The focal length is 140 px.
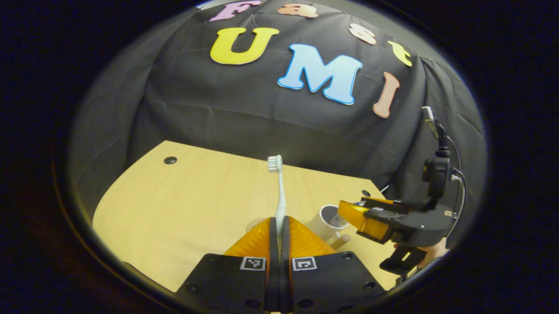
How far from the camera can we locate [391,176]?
799 mm

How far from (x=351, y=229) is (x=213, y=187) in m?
0.48

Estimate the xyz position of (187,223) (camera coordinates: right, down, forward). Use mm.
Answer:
(-227, 172, 256)

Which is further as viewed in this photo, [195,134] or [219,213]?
[195,134]

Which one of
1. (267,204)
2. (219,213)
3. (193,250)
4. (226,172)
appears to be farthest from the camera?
(226,172)

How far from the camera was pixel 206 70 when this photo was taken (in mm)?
523

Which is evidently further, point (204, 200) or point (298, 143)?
point (298, 143)

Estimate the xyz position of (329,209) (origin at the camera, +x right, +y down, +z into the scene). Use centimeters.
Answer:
(12.8, 13.9, 32.0)

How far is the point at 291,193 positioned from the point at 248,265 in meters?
0.44

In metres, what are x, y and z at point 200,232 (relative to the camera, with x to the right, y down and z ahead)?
(-0.185, 0.189, 0.250)

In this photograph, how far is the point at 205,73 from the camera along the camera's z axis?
53.0cm

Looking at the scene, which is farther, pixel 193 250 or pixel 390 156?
pixel 390 156

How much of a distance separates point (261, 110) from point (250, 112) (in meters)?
0.06

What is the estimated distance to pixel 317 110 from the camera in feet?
2.22

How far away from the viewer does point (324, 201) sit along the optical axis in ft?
1.59

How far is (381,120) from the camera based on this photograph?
0.65 meters

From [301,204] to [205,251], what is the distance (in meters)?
0.33

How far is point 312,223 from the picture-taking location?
30.0 centimetres

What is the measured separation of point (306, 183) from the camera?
1.864 feet

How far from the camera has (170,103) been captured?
581 mm

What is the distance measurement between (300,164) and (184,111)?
2.626ft

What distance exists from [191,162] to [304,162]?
61.3 centimetres

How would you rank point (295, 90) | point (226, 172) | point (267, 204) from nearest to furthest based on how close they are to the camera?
point (267, 204) → point (226, 172) → point (295, 90)
